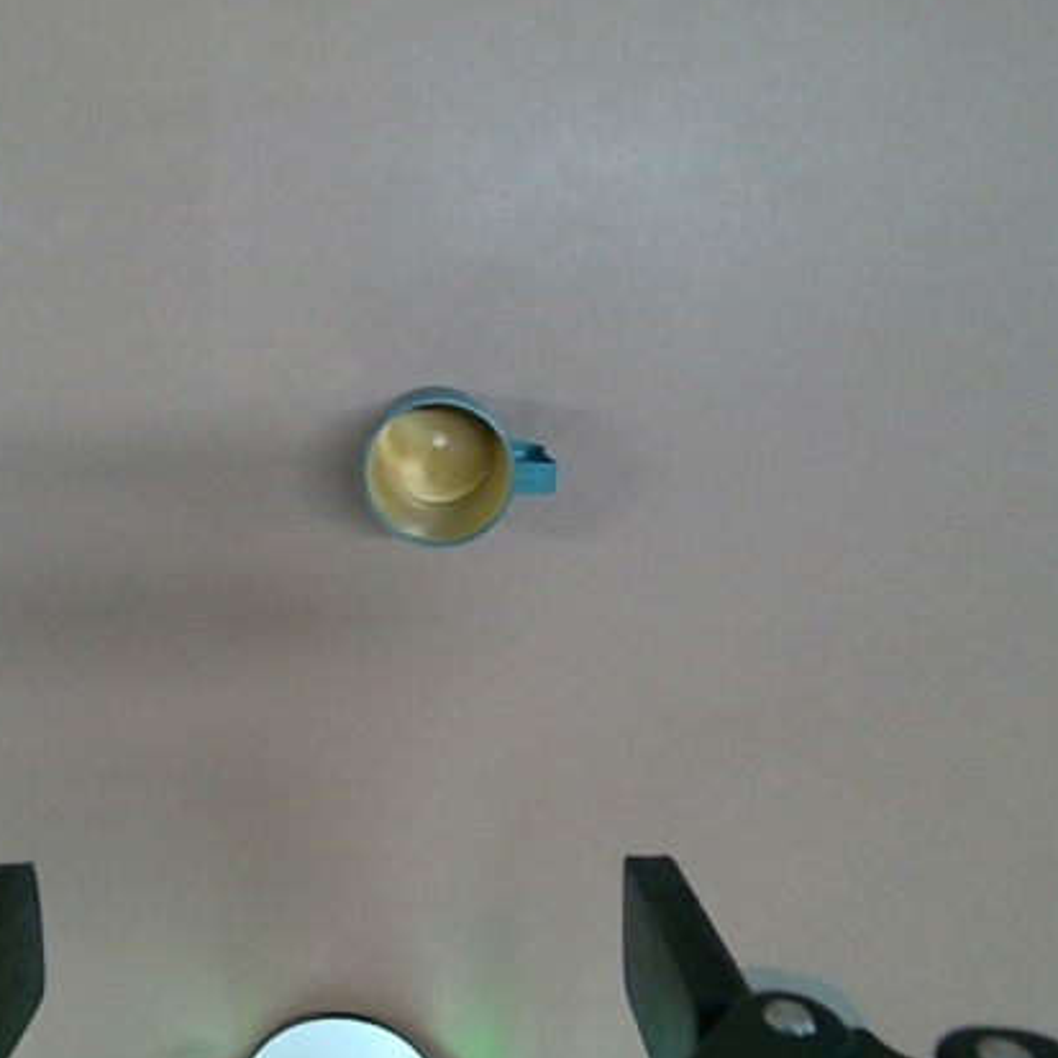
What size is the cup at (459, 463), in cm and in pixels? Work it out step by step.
True size: about 9.0 cm
Edge pixels: (407, 540), (492, 417)
Apparent size = sqrt((492 - 407)^2 + (540 - 417)^2) = 150 px
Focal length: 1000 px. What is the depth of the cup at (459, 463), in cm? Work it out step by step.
Depth = focal length * true size / apparent size = 1000 * 9.0 / 150 = 60.0 cm
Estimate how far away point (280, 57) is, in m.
0.57
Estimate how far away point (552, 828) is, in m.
0.68
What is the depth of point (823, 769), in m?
0.66
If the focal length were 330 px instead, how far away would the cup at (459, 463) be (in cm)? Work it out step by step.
Depth = focal length * true size / apparent size = 330 * 9.0 / 150 = 19.8 cm
